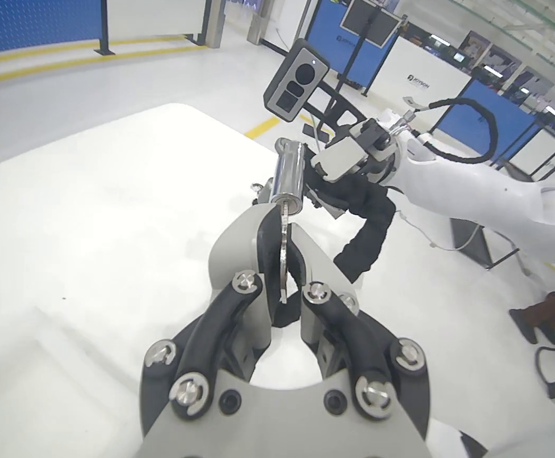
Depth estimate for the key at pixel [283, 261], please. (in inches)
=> 4 inches
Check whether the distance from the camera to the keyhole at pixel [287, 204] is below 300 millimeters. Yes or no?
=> yes
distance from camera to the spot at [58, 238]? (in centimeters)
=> 32 centimeters
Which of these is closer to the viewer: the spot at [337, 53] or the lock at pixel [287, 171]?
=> the lock at pixel [287, 171]
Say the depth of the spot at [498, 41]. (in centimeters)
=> 379 centimeters
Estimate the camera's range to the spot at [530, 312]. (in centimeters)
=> 166 centimeters
